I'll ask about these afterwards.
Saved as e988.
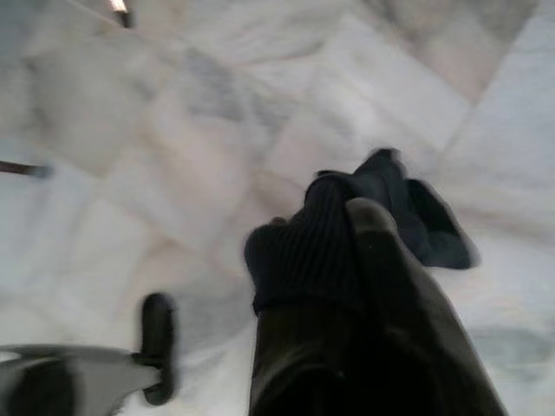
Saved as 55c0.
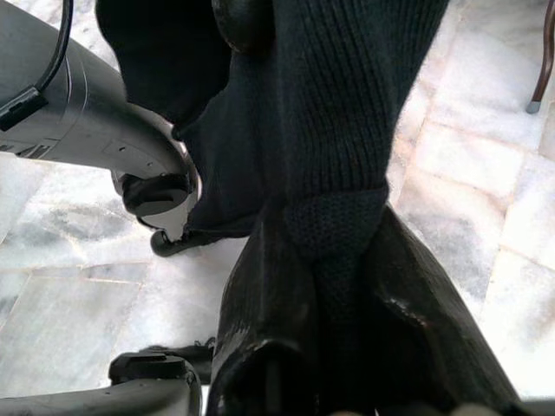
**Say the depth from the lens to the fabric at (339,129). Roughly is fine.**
That's 60 mm.

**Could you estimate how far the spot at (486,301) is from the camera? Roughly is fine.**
Maybe 735 mm.

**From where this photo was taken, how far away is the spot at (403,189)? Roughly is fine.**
Looks like 817 mm.

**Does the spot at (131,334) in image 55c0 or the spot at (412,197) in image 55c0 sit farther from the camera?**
Probably the spot at (412,197) in image 55c0.

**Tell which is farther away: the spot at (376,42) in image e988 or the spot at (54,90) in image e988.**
The spot at (54,90) in image e988 is more distant.

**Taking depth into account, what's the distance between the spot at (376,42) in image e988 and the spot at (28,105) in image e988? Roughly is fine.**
I get 806 mm.

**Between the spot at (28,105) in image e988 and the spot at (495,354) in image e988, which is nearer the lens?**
Should be the spot at (495,354) in image e988.

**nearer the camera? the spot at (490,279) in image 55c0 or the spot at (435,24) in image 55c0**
The spot at (435,24) in image 55c0 is the nearer one.

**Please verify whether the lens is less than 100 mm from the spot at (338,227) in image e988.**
Yep

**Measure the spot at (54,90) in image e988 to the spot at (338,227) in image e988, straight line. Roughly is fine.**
981 mm or so.

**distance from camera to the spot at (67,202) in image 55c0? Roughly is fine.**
Looks like 803 mm.

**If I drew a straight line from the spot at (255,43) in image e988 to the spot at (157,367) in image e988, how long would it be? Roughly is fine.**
Estimated: 604 mm.

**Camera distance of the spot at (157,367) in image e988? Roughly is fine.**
About 522 mm.

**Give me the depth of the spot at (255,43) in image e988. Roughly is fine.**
Roughly 693 mm.

